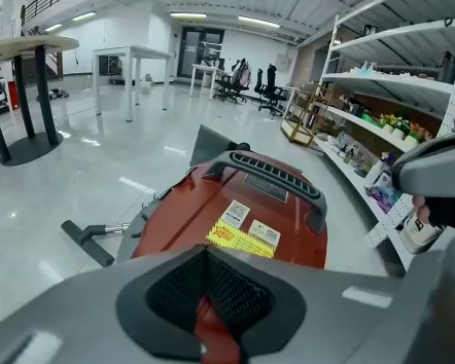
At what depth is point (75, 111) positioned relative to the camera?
1.292 metres

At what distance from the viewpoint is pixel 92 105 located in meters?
1.556

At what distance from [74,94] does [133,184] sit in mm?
3463

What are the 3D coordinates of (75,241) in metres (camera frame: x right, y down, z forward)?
(-0.513, 0.220, 0.374)

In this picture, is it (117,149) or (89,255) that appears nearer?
(89,255)

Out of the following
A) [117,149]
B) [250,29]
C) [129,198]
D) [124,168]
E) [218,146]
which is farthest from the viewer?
[250,29]

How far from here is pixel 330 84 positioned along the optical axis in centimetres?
233.3

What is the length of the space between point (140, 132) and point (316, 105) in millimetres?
2287

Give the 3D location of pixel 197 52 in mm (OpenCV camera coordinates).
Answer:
(-948, -4659, 4498)

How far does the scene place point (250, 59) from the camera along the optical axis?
4.452 metres

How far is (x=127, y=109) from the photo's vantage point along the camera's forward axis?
4.087ft

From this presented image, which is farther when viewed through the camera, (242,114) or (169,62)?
(242,114)

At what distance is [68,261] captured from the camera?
336 mm

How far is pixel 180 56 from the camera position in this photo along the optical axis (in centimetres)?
458.9

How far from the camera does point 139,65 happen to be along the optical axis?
1.594 meters

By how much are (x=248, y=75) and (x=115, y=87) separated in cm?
346.0

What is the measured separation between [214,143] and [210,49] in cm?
613.8
